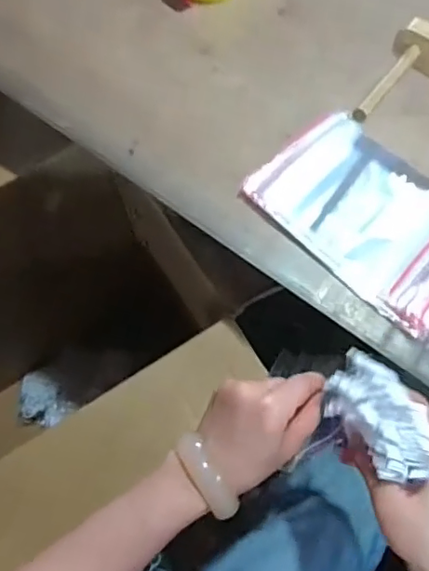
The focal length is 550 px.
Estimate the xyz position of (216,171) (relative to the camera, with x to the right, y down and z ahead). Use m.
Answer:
(0.002, -0.113, 0.559)

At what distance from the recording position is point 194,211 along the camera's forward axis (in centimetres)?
53.2

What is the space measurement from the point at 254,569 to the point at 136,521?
0.624 feet

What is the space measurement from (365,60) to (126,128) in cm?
26.5

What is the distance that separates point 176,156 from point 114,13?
219 mm

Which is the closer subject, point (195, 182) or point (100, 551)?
point (100, 551)

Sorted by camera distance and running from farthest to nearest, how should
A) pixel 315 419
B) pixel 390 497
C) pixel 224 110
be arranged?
pixel 224 110 > pixel 315 419 > pixel 390 497

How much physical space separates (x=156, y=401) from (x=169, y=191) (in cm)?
21.6

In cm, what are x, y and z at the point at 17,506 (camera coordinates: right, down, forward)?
(-19.5, 22.0, 54.8)

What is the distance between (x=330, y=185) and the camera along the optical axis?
0.527 m

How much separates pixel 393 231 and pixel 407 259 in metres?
0.030

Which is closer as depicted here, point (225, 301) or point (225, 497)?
point (225, 497)

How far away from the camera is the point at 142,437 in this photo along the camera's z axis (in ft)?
1.884

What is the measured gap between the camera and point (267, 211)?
0.525 metres

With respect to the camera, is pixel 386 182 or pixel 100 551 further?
pixel 386 182

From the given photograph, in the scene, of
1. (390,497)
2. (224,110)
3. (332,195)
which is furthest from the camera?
(224,110)

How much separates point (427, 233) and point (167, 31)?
373 mm

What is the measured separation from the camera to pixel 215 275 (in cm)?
61.3

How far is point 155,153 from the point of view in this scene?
22.62 inches

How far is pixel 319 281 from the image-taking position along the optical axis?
0.503m

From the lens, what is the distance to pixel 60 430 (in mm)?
582

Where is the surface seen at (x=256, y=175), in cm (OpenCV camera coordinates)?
(4.1, -10.5, 53.4)

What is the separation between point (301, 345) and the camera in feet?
2.444
